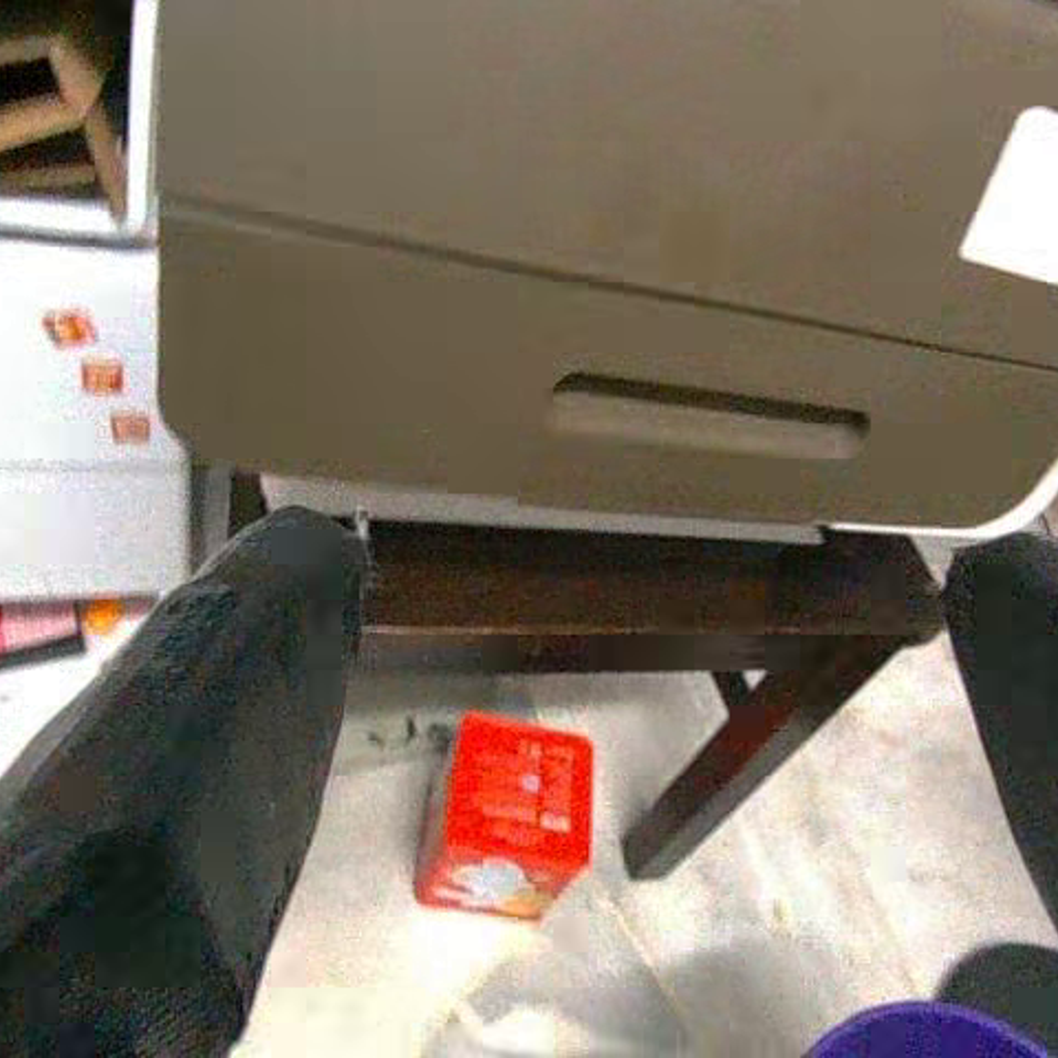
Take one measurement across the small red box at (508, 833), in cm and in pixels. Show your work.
Actual size ≈ 15.7 cm
Edge pixels: (493, 912), (530, 724)
Apparent size = √((530 - 493)² + (912 - 724)²) = 192 px
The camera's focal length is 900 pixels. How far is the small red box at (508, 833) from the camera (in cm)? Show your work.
Distance from the camera = focal length × actual size / apparent size = 900 × 15.7 / 192 = 73.6 cm
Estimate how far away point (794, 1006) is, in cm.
78.7
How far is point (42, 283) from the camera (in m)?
0.42
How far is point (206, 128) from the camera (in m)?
0.22
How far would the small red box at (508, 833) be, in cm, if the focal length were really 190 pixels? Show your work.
Distance from the camera = focal length × actual size / apparent size = 190 × 15.7 / 192 = 15.5 cm
